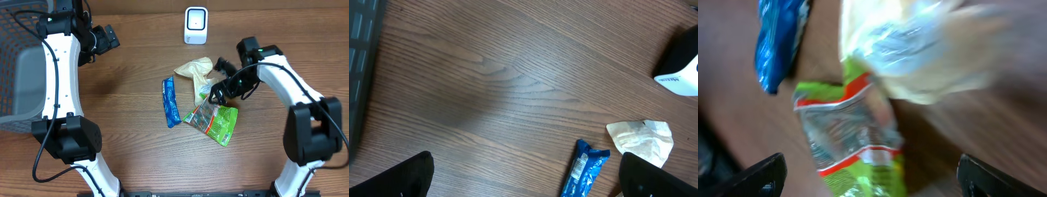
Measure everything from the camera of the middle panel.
offset from gripper axis to the blue bar located at (583, 169) = right by 0.105 m; down by 0.176 m
the cream bag located at (644, 139) separation from fingertips = 0.379 m
the blue bar located at (583, 169) approach depth from fingertips = 0.153 m
